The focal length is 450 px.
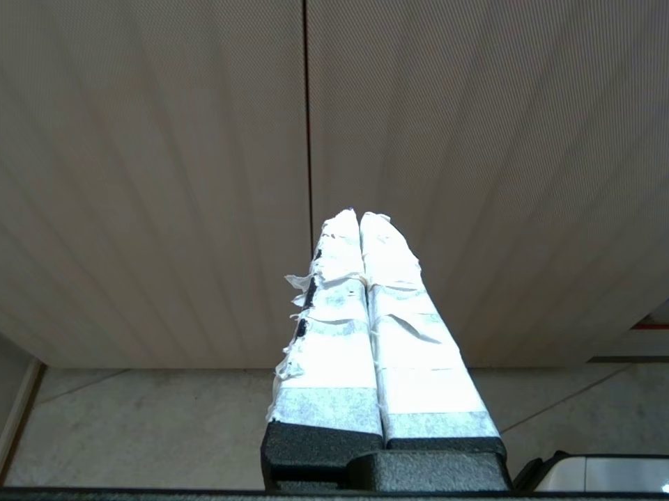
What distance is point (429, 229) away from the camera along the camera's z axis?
0.418 metres

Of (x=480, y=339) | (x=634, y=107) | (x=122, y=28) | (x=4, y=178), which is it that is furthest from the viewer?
(x=480, y=339)

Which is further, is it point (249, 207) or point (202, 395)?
point (202, 395)

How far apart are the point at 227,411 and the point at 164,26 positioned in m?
0.623

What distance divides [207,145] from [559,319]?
494 millimetres

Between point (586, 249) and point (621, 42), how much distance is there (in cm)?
23.5

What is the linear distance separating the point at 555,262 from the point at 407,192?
0.206 metres

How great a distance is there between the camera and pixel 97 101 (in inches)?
11.57

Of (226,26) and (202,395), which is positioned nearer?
(226,26)

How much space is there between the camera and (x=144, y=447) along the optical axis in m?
0.696

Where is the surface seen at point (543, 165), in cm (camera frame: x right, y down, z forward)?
(16.1, -6.5, 35.4)

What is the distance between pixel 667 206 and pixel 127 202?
18.34 inches

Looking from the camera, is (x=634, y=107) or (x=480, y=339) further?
(x=480, y=339)

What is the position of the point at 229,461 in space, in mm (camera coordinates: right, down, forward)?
(-162, 327, 687)

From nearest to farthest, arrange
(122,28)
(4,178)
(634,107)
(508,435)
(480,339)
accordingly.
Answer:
(122,28), (634,107), (4,178), (480,339), (508,435)

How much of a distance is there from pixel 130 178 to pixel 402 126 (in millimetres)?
213

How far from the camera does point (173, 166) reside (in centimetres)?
34.4

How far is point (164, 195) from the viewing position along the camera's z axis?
0.371m

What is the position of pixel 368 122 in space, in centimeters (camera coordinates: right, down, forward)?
(2.4, -8.8, 31.4)

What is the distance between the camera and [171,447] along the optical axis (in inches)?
27.43

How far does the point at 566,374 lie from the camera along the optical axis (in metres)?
0.785

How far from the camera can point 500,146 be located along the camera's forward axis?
0.336 meters

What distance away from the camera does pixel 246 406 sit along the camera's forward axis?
73.7 cm
